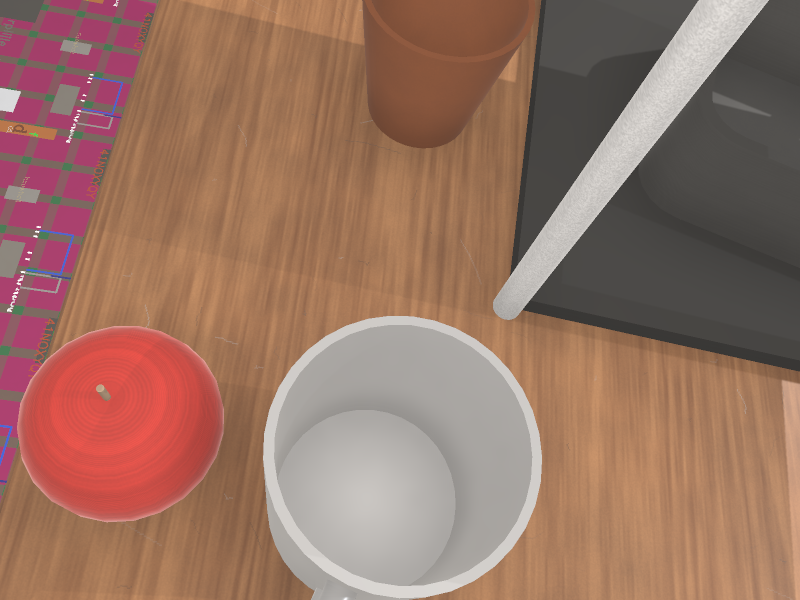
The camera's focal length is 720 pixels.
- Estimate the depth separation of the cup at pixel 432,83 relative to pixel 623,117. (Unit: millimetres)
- 103mm
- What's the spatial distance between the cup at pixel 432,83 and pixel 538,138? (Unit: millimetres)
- 83mm
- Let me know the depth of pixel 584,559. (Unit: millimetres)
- 306mm
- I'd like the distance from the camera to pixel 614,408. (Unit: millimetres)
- 336mm
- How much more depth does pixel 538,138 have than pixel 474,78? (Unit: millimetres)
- 59mm
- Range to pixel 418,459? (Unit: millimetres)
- 308mm
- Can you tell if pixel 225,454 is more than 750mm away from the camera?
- No
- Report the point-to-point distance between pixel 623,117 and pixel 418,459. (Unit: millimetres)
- 164mm
